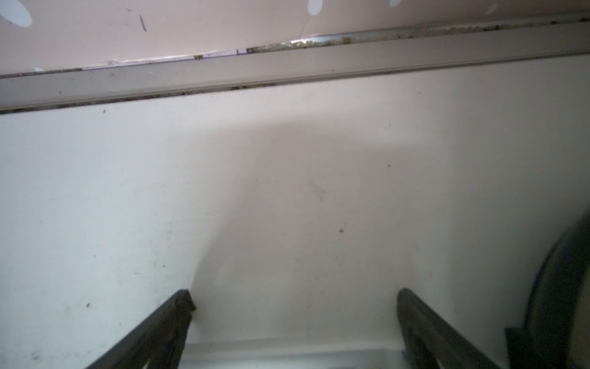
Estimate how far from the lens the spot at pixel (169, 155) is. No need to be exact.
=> 4 inches
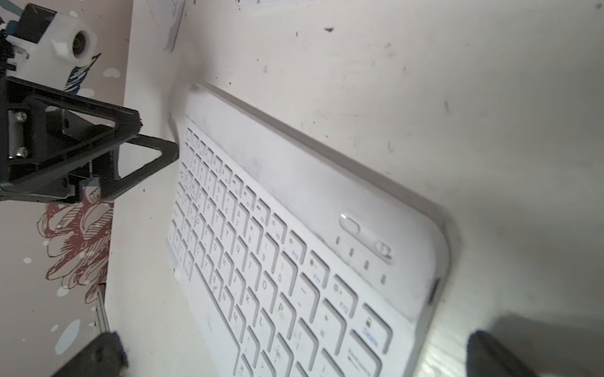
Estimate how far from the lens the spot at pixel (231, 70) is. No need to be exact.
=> 9 inches
